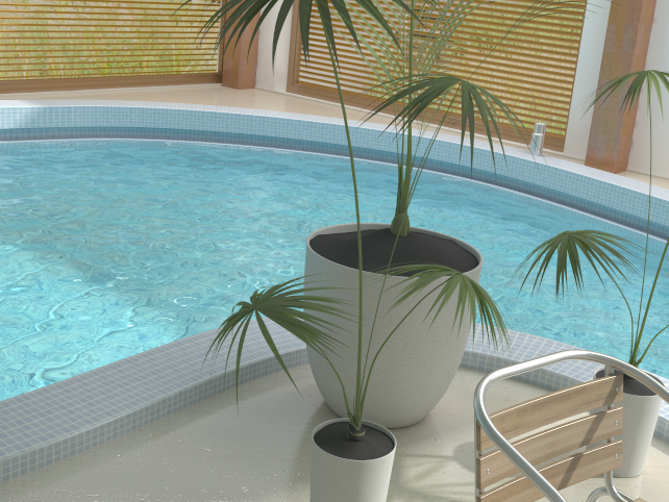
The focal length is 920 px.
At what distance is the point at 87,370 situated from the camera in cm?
428

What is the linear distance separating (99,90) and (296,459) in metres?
7.90

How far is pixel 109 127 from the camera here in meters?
9.21

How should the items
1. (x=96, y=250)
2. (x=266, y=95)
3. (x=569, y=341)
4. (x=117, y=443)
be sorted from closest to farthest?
(x=117, y=443), (x=569, y=341), (x=96, y=250), (x=266, y=95)

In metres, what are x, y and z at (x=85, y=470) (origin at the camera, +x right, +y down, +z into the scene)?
(-0.80, 0.70, 3.02)

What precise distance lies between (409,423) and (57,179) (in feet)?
16.1

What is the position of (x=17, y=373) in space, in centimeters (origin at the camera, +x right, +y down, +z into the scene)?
(-142, 55, 419)

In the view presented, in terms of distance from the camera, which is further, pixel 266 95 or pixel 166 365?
pixel 266 95

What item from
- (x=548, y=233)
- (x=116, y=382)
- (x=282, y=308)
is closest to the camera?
(x=282, y=308)

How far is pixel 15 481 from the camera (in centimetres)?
293

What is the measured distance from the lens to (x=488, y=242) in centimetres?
688

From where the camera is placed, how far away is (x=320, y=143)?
9442 mm

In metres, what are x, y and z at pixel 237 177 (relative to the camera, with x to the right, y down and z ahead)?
(-0.85, -0.65, 8.11)

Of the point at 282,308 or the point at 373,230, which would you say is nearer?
the point at 282,308

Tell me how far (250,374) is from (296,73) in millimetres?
8241

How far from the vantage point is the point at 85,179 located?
24.8ft

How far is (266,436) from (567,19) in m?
7.18

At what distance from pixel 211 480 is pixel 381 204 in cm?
484

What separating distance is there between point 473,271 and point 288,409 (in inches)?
35.1

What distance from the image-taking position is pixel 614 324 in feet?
17.9

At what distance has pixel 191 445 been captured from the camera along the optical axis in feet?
10.6

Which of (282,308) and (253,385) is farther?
(253,385)

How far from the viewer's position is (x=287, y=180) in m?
8.17
